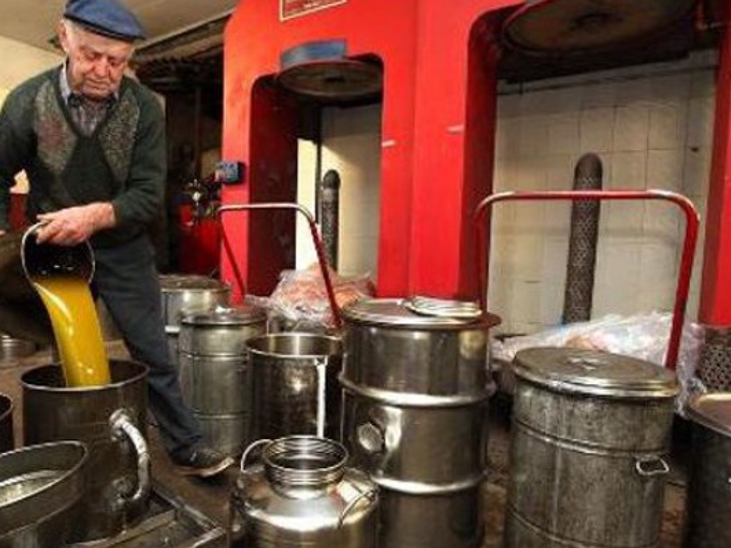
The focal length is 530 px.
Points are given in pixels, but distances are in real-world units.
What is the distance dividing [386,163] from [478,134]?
47 cm

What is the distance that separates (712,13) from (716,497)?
6.51 feet

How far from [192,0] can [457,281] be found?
3.85 meters

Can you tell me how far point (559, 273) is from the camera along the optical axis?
3.34m

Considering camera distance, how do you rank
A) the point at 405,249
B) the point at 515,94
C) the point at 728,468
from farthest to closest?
the point at 515,94 > the point at 405,249 > the point at 728,468

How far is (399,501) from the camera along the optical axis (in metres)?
1.61

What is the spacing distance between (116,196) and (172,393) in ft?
2.41

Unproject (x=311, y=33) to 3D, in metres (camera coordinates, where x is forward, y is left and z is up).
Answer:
(2.98, 0.30, 1.34)

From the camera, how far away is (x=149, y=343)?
1882 millimetres

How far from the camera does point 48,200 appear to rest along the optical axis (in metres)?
1.78

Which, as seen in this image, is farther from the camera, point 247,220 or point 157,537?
point 247,220

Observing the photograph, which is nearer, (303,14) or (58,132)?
(58,132)

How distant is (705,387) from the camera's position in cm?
193

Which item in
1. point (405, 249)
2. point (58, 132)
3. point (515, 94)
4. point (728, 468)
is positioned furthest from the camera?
point (515, 94)

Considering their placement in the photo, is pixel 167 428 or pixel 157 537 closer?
pixel 157 537

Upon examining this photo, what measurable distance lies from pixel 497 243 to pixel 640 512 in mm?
2298

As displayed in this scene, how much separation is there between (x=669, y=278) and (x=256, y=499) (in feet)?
8.73

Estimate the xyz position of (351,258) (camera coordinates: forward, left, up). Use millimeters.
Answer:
(4342, 117, 128)

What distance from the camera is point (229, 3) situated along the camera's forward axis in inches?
188

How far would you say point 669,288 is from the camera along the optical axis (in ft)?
9.88

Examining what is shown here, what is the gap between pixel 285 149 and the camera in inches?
149

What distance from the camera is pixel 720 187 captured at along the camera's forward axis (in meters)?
2.02

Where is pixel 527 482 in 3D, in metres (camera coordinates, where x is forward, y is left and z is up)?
(1.50, -0.45, -0.58)
